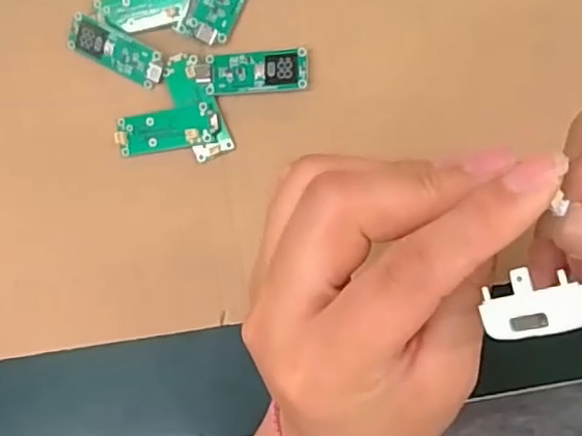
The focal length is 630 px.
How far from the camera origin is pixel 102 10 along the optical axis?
0.302 meters

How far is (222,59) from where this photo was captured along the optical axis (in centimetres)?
29.3

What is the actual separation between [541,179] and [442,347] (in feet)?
0.175

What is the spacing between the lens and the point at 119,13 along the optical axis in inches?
11.81

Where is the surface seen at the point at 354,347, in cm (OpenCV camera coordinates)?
(1.5, 3.2, 15.3)

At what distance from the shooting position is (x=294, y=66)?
28.6cm

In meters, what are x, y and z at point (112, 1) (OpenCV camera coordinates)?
(-0.086, -0.105, 0.301)

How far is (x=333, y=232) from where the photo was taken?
0.499 feet

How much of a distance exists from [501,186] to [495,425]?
0.789 feet

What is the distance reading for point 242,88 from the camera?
0.956ft

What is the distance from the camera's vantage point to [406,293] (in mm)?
147

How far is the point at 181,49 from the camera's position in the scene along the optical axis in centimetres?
29.9

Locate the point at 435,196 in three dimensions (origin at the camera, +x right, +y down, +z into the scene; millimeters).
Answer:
(36, -6, 155)

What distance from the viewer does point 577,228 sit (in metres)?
0.153

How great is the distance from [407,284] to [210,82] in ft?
0.587
